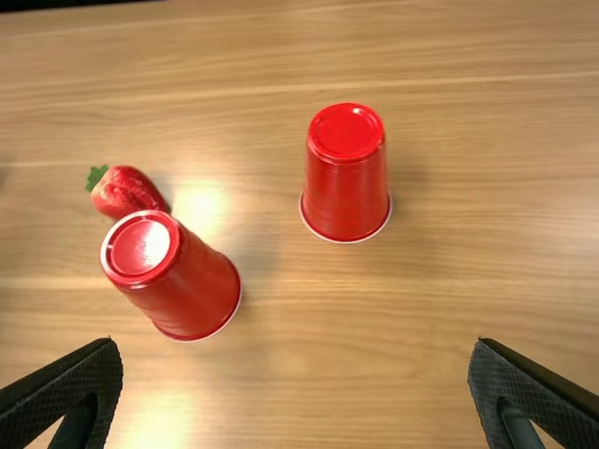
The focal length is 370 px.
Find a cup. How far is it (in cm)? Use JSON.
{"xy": [180, 281], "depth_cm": 27.3}
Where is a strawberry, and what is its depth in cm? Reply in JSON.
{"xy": [122, 191], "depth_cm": 38.4}
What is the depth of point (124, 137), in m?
0.48
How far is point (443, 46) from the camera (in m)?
0.49
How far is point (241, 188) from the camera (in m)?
0.42
